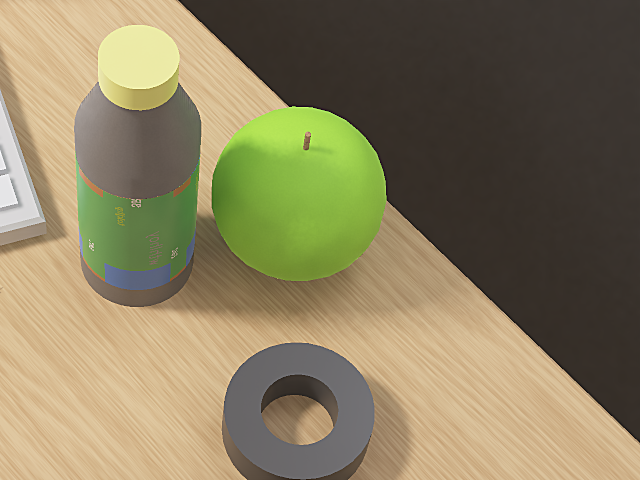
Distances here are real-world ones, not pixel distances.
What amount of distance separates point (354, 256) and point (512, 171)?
658 mm

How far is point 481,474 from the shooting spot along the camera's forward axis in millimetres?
702

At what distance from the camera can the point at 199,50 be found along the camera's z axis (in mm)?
805

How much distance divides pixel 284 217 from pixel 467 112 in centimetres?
68.5

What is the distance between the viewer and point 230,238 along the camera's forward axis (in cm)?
71.0

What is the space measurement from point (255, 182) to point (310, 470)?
0.394 ft

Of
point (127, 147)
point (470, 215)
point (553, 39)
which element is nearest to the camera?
point (127, 147)

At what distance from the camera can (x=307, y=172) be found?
69.1 centimetres

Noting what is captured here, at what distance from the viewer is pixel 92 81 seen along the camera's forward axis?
0.79 m

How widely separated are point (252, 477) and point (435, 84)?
0.73 metres

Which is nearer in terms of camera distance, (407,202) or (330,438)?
(330,438)

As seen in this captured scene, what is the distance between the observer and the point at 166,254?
69.8 cm

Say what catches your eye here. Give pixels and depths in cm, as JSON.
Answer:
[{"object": "bottle", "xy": [137, 171], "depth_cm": 64.1}]

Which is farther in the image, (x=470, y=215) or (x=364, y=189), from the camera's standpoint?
(x=470, y=215)

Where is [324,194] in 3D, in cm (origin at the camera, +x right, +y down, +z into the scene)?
(0.2, -1.9, 69.0)

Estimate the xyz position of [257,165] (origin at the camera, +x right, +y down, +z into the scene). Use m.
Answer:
(-0.026, -0.031, 0.695)

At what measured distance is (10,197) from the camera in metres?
0.73

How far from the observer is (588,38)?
118.2 centimetres
